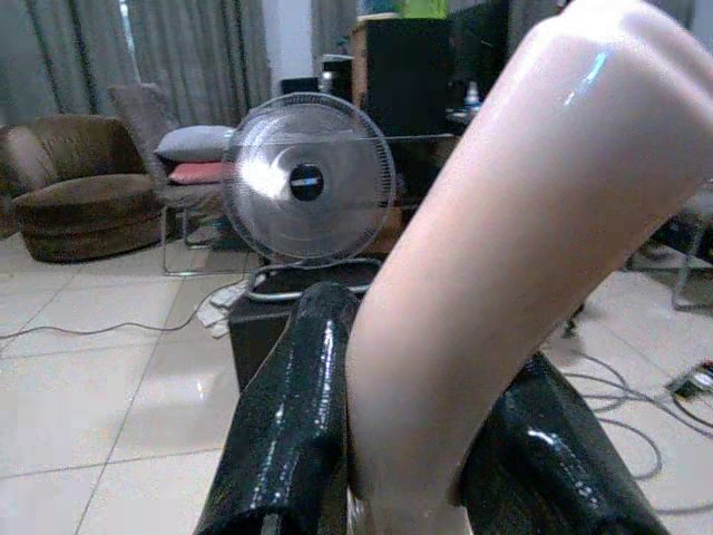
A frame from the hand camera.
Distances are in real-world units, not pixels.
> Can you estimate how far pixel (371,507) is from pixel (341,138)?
108.2 centimetres or so.
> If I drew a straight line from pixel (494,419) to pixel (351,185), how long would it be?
I get 106.7 centimetres.
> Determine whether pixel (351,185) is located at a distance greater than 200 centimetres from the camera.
No
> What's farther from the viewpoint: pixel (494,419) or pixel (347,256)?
Looks like pixel (347,256).
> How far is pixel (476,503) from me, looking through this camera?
6.4 centimetres or so.
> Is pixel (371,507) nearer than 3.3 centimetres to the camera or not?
No
